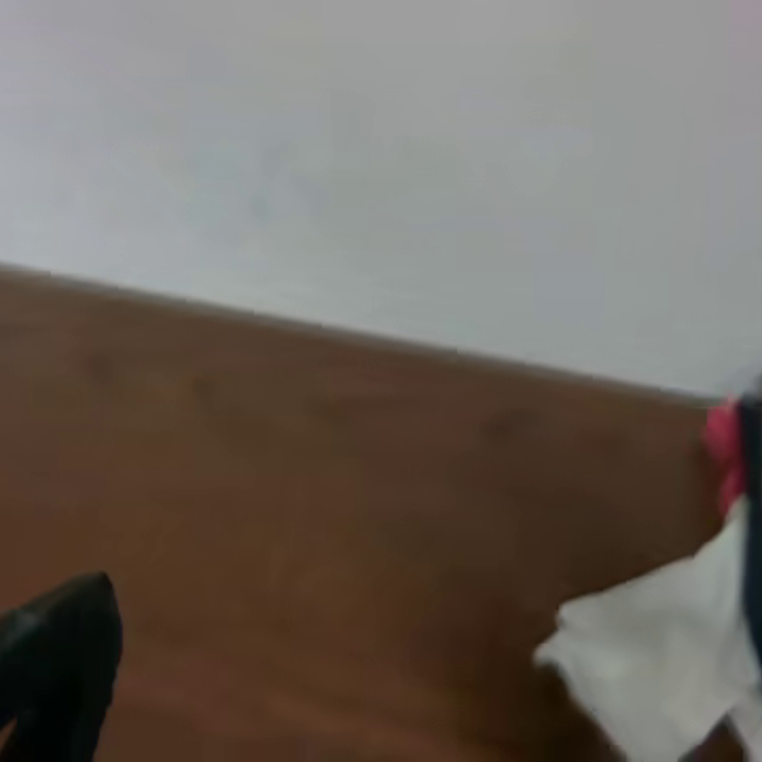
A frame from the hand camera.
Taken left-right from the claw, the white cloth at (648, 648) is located 11.8 cm right.
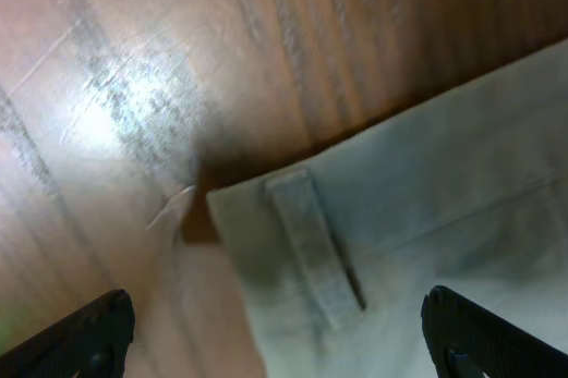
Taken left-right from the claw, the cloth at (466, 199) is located 6.0 cm right.
